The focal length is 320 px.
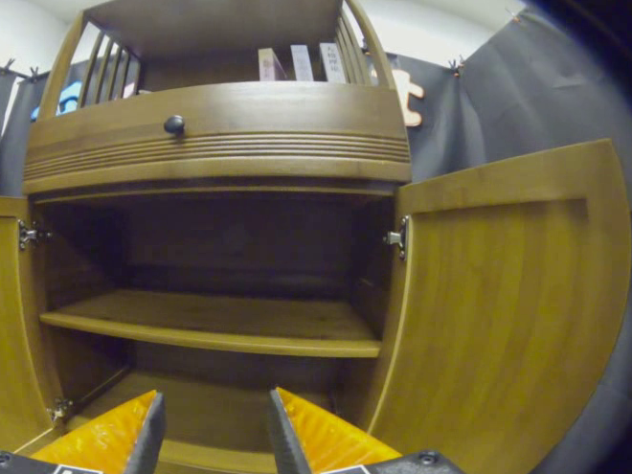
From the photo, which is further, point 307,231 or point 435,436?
point 307,231

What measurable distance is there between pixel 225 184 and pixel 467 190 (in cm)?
26.3

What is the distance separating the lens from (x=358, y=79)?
0.548 meters

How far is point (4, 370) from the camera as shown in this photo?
0.237 metres

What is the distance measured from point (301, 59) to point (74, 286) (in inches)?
29.45

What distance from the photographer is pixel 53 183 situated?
0.314 m

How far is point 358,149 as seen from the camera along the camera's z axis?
363mm

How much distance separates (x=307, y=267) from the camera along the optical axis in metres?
0.683

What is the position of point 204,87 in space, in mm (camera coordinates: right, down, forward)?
(-129, -235, 353)

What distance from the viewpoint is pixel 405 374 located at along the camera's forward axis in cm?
30.7

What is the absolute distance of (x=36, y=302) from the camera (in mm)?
329

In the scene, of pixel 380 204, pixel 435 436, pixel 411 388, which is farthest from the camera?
pixel 380 204

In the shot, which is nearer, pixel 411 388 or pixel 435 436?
pixel 435 436

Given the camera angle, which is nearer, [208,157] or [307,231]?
[208,157]

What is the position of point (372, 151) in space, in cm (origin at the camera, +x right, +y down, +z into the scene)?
(7.6, -11.8, 36.5)

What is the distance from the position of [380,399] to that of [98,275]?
590 millimetres

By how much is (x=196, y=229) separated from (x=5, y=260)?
16.74 inches

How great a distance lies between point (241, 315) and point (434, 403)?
34.3 cm

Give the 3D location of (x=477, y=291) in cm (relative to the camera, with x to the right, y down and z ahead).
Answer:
(13.3, 4.2, 22.0)

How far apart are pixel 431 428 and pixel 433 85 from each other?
130.1cm

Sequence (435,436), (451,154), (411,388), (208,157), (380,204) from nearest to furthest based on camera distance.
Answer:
(435,436), (411,388), (208,157), (380,204), (451,154)

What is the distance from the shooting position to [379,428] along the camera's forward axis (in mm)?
327

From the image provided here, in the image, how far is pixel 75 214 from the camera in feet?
1.434
